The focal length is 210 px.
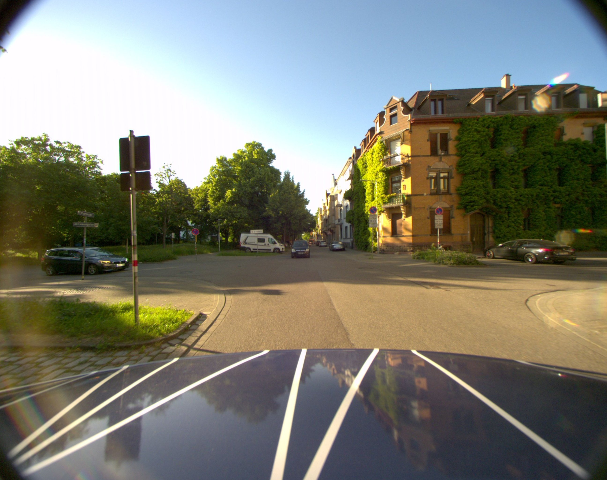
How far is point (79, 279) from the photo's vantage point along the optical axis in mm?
11489

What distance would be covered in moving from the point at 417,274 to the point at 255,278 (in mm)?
7636

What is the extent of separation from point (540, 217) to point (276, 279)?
22662 mm

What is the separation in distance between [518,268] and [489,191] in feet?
28.4

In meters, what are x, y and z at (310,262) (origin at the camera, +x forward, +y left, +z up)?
(15.98, -0.44, -1.49)

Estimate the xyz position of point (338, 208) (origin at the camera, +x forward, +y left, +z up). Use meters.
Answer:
(49.88, -7.79, 7.91)

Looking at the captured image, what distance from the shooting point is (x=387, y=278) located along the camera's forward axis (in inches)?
348

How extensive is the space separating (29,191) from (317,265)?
88.0 ft

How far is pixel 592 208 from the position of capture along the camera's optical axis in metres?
17.7

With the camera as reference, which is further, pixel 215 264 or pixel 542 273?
pixel 215 264

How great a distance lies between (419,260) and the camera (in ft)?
49.9

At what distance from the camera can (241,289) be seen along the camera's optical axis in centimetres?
777

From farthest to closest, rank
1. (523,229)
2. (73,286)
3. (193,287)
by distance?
1. (523,229)
2. (73,286)
3. (193,287)

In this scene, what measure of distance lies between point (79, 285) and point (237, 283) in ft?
22.9

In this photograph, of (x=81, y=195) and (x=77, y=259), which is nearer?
(x=77, y=259)

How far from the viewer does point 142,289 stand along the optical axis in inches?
308

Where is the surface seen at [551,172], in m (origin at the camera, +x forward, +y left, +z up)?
(17.64, -20.45, 5.76)

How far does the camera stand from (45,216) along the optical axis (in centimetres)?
2135

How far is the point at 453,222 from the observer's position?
59.9 ft

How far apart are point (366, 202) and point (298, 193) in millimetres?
9693

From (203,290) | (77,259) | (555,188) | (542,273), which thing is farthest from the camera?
(555,188)

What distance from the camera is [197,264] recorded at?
58.3ft

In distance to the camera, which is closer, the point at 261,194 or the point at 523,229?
the point at 523,229
